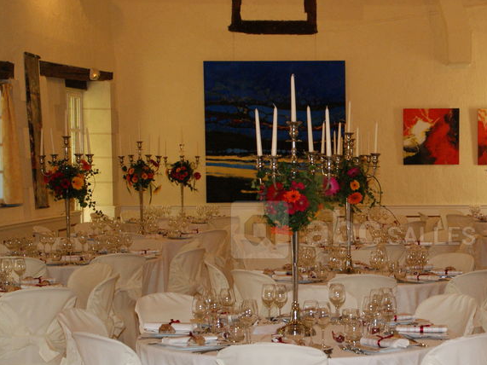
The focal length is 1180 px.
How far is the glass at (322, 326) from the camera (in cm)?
526.5
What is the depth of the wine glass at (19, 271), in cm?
769.0
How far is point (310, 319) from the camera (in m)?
5.344
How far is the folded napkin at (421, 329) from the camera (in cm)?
587.6
